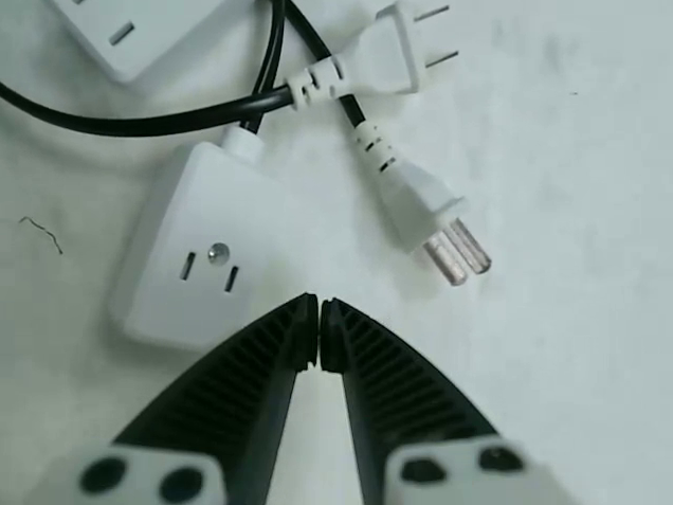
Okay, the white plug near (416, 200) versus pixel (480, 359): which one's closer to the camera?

white plug near (416, 200)

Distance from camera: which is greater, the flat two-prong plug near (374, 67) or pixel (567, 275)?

pixel (567, 275)

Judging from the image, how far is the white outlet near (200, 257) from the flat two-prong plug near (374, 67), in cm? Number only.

6.6

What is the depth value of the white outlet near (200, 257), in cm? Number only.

11.3

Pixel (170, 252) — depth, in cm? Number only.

10.9

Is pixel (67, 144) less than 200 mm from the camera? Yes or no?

yes

